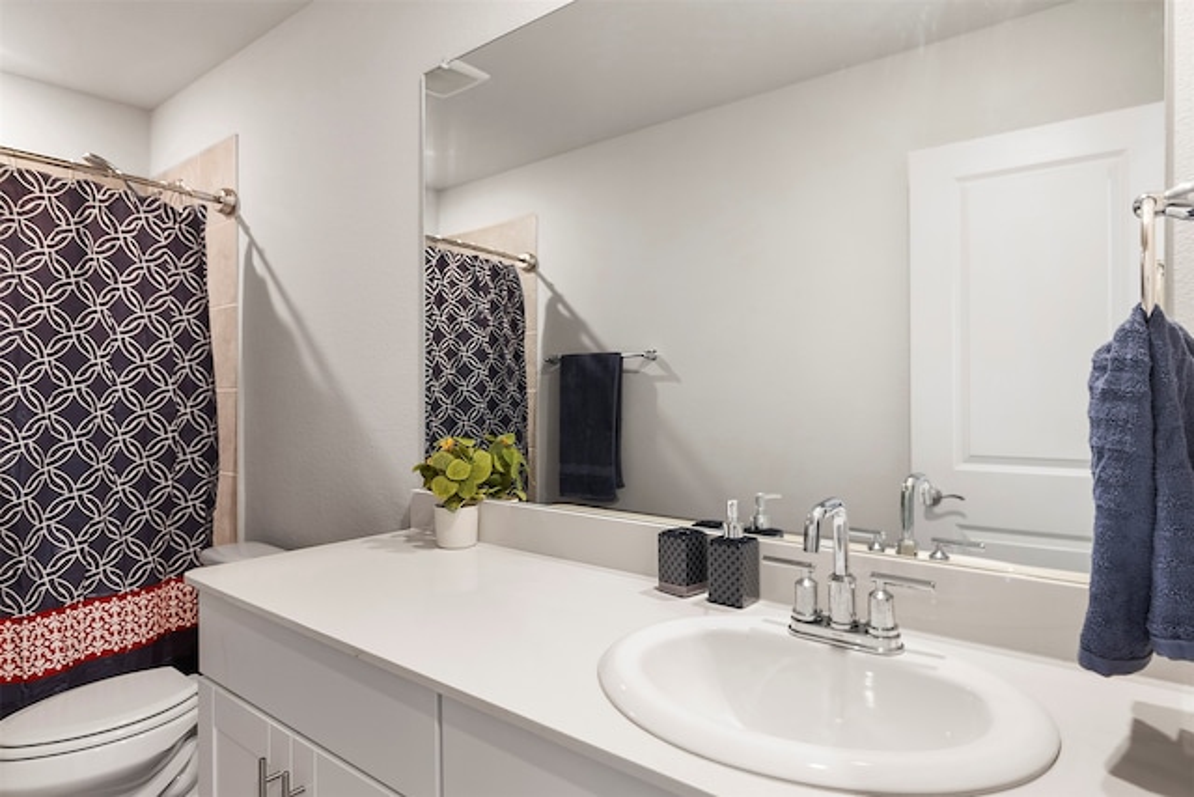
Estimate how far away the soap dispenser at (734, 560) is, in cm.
108.5
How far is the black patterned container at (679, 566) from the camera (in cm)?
115.1
